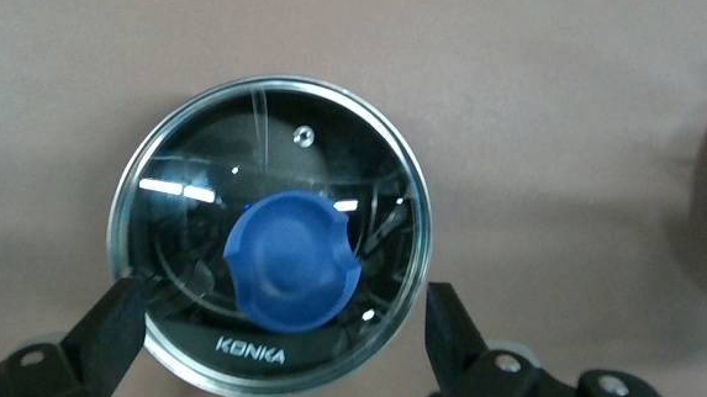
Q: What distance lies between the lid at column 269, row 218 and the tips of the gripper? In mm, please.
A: 50 mm
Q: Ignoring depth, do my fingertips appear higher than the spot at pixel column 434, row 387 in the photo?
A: yes
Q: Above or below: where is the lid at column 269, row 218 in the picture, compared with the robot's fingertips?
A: above
